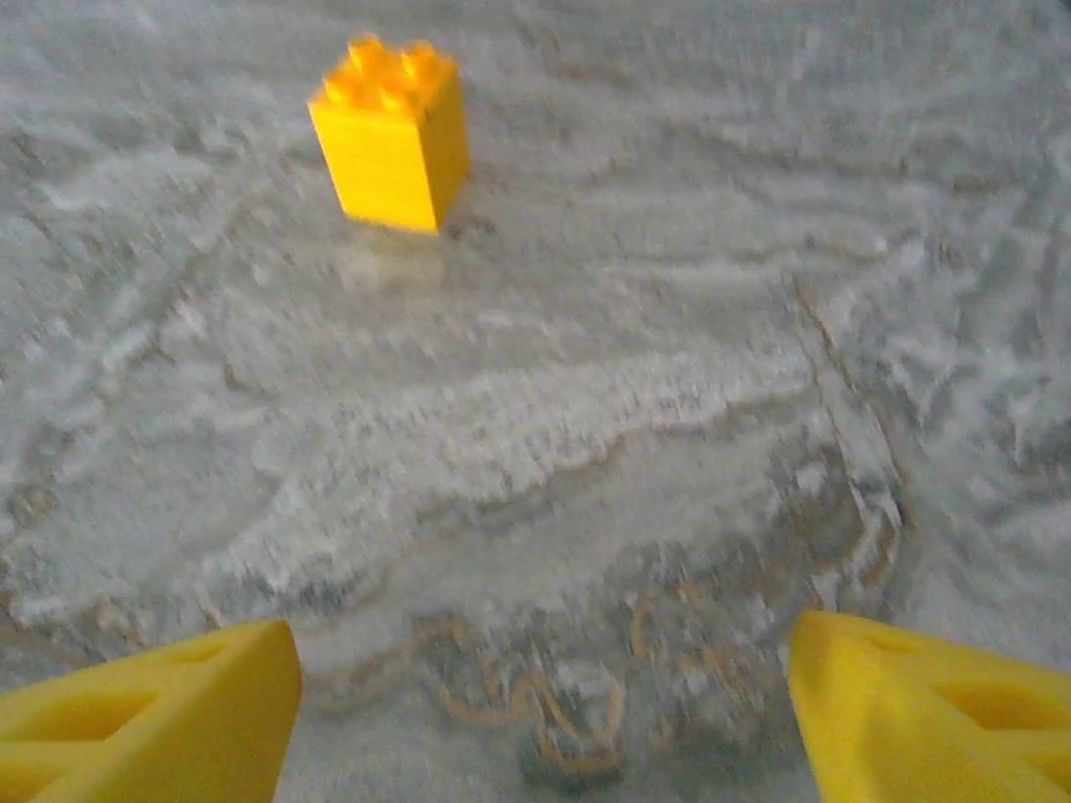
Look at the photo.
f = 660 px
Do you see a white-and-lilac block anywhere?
No
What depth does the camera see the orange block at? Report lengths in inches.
6.9
